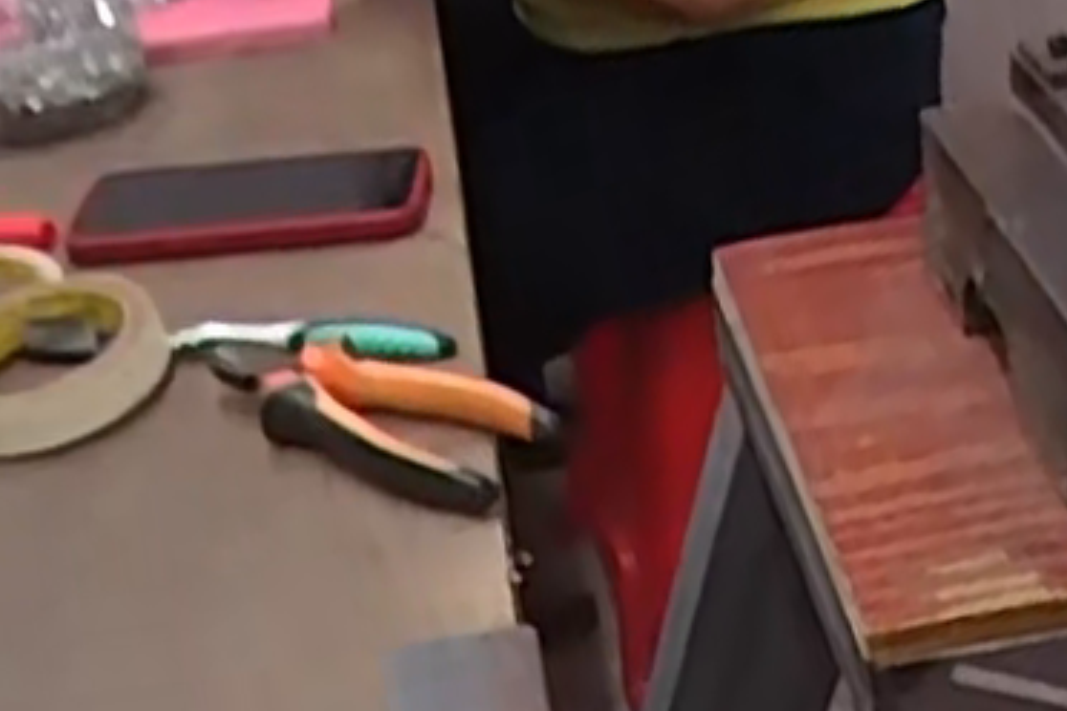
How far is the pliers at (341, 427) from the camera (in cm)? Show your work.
Edges: (203, 356), (551, 443)
Physical size across the line of sight ≈ 14.0 cm
Size in pixels = √((551 − 203)² + (443 − 356)²) = 359 px
Focal length ≈ 1760 px
Depth = focal length × physical size ÷ size in pixels = 1760 × 14.0 ÷ 359 = 68.6 cm
